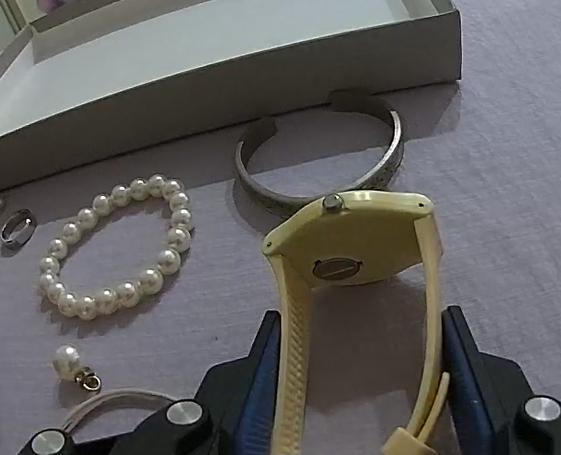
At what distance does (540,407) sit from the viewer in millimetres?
67

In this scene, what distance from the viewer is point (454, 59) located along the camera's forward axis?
0.186 metres

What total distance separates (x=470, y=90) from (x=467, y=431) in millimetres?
161

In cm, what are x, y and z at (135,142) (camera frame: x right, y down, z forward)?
(-7.2, -4.0, 22.1)

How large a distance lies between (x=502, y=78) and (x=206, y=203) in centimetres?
14.3

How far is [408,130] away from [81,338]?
15.3 cm

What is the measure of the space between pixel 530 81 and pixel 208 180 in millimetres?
151

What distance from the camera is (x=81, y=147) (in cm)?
22.2

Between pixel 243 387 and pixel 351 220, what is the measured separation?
5.4cm

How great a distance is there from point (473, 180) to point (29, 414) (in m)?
0.185

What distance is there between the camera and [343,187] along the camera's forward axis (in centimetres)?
16.8

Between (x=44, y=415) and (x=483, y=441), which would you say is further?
(x=44, y=415)

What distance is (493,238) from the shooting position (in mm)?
141

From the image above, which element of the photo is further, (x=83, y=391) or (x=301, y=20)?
(x=301, y=20)

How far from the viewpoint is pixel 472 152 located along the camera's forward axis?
16.7 centimetres

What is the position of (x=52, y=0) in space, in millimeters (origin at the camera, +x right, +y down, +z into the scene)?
(-942, -862, 1552)

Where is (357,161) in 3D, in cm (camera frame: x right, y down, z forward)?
(3.0, -2.6, 18.1)

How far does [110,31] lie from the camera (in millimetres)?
359

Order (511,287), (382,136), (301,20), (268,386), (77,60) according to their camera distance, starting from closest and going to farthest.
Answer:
(268,386)
(511,287)
(382,136)
(301,20)
(77,60)

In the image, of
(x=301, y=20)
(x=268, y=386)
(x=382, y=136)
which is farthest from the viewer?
(x=301, y=20)

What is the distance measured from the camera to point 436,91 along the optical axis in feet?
0.643

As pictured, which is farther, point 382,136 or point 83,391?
point 382,136

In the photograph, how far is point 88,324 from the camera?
16.6 centimetres
